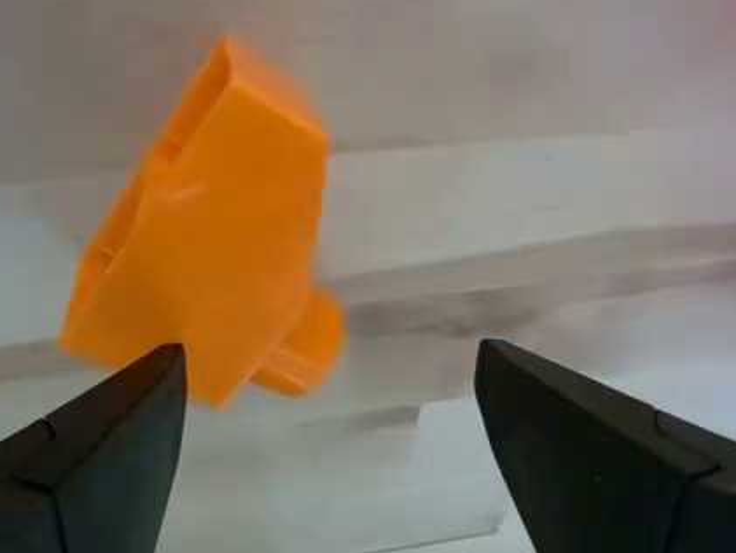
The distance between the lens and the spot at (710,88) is fifteen centimetres.
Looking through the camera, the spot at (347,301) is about sixteen centimetres away.
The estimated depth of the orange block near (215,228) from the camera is ten centimetres.
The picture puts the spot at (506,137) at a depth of fourteen centimetres.
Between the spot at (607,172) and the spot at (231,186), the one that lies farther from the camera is the spot at (607,172).
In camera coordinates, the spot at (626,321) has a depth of nineteen centimetres.
